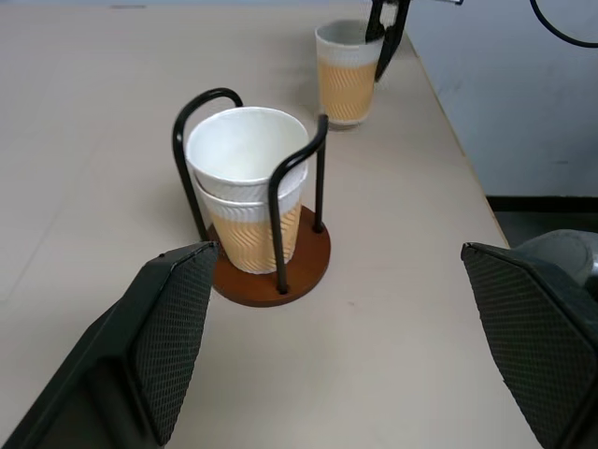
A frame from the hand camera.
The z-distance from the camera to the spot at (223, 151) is 252 millimetres.
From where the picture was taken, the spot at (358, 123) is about 422 millimetres away.
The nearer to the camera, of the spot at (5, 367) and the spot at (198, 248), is the spot at (198, 248).
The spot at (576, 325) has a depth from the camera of 62 millimetres.
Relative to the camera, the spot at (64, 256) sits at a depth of 307 millimetres.
